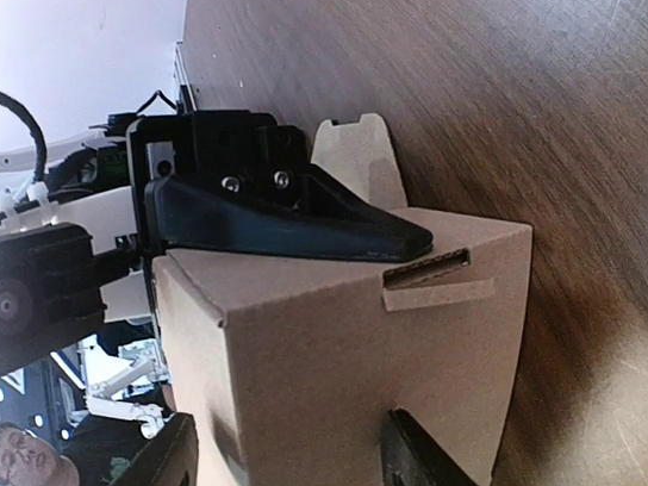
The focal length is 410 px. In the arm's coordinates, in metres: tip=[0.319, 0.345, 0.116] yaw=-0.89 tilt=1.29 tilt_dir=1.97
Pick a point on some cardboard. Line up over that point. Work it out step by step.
Cardboard: pixel (294, 354)
Spot straight below the gripper: (437, 395)
Error right in the image ≈ 0.008 m, ignoring height (the point only appears left of the landing spot because of the viewpoint)
Error up in the image ≈ 0.028 m
Image right, in the arm's axes = (cos(yaw), sin(yaw)) = (cos(-0.89), sin(-0.89)) = (0.629, -0.777)
Image up, in the arm's axes = (-sin(yaw), cos(yaw)) = (0.777, 0.629)
Move = error right · image right + error up · image up = 0.008 · (0.629, -0.777) + 0.028 · (0.777, 0.629) = (0.027, 0.011) m
Goal = tip + move = (0.319, 0.345) + (0.027, 0.011) = (0.346, 0.356) m
Distance to move = √(0.027² + 0.011²) = 0.029 m
Lined up before moving (within 0.02 m)? 0.029 ≥ 0.02, so no
